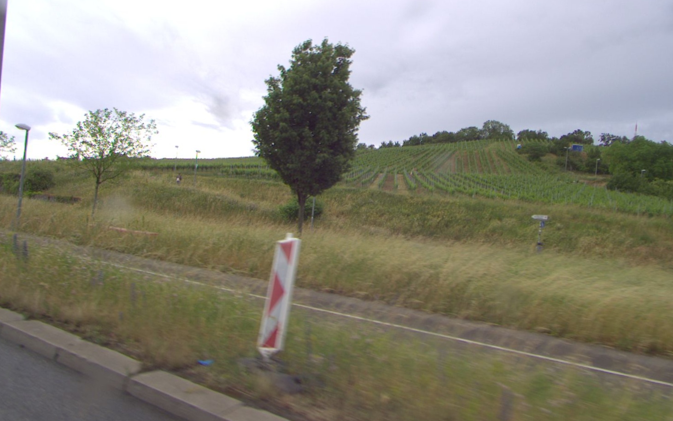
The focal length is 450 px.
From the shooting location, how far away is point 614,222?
31891mm

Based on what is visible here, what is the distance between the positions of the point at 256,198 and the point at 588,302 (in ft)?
127

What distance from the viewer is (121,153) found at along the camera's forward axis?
23.1m

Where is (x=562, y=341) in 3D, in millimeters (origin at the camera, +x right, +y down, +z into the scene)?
(4070, 2272, 7899)

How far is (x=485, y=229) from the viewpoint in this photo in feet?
107

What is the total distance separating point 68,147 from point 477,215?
88.2 ft

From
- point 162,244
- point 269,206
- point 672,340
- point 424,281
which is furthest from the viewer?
point 269,206

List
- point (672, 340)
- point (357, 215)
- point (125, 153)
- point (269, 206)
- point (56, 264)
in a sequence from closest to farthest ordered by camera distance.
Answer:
point (56, 264) < point (672, 340) < point (125, 153) < point (357, 215) < point (269, 206)

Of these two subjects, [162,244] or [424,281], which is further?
[162,244]

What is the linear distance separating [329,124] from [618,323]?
10.1m

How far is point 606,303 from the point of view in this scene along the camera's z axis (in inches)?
335

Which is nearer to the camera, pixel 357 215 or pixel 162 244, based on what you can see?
pixel 162 244

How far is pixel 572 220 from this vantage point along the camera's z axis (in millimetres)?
32438

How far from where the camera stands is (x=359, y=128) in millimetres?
16128

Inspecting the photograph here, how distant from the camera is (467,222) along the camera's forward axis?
3391 cm

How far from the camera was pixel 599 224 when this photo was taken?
31476 mm

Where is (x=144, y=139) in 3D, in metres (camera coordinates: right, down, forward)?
(-9.72, -3.46, 23.80)

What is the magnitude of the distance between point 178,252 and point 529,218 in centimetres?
2707

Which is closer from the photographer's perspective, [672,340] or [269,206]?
[672,340]

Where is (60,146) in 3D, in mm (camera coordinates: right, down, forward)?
(-12625, -2804, 21636)

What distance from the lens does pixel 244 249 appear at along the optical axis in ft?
44.2

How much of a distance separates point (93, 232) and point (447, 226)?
2476cm

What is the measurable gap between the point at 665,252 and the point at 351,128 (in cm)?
2371
